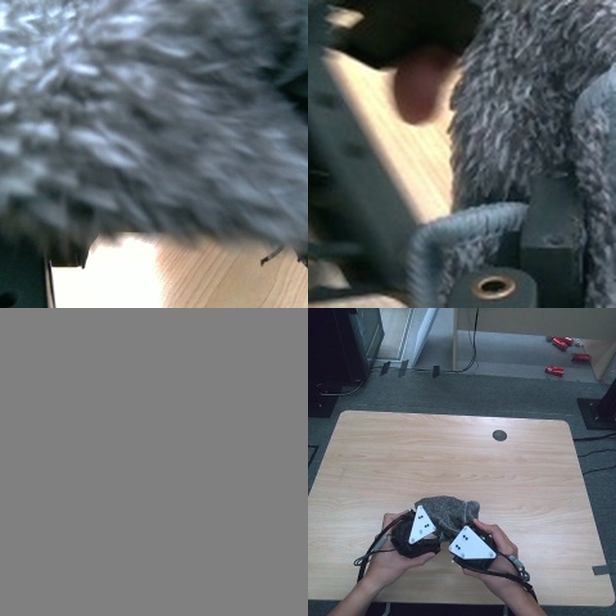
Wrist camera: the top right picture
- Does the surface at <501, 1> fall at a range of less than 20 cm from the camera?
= yes
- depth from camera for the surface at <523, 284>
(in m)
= 0.068
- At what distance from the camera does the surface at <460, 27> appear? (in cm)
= 13.8
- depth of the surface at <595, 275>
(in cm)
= 7.5
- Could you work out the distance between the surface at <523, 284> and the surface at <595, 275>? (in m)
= 0.013
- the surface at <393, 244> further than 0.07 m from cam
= yes
